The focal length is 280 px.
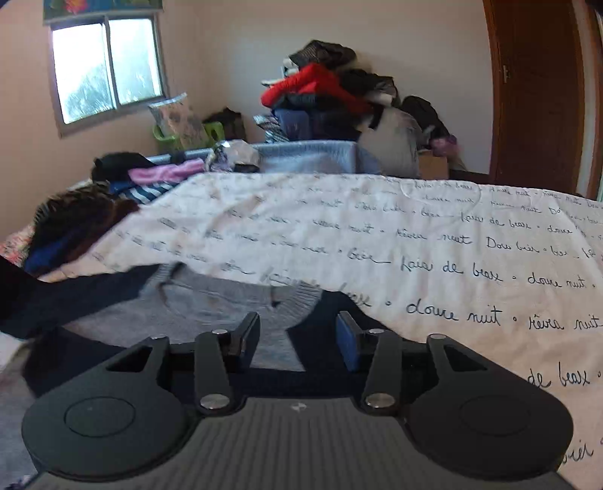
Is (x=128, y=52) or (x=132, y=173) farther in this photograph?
(x=128, y=52)

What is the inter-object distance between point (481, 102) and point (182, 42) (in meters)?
2.762

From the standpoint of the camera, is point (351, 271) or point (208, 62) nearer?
point (351, 271)

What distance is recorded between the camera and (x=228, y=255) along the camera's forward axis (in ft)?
1.177

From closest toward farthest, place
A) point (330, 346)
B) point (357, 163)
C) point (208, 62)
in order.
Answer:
1. point (330, 346)
2. point (357, 163)
3. point (208, 62)

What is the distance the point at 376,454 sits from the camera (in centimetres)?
4.0

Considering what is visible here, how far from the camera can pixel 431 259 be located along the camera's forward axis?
29.6cm

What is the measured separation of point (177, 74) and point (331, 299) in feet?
9.300

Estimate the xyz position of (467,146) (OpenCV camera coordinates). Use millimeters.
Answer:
(1353, -850, 1859)

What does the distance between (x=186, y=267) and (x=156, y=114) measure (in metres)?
2.179

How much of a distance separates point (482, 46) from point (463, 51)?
179 mm

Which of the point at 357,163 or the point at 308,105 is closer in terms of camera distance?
the point at 357,163

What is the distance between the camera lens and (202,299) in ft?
0.932

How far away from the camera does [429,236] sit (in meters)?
0.338

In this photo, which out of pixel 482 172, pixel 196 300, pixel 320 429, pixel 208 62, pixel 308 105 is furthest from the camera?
pixel 208 62

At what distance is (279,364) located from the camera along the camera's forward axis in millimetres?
203

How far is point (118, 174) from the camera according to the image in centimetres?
91.9

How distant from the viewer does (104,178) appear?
0.896m

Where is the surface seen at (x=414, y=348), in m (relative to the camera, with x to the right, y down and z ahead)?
(0.038, 0.031, 0.083)

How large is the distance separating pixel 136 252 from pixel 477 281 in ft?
1.542

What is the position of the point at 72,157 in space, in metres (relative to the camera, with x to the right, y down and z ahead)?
(-1.652, -0.690, 1.487)

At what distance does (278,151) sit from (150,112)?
5.919 ft

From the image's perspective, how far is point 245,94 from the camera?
242.2 centimetres
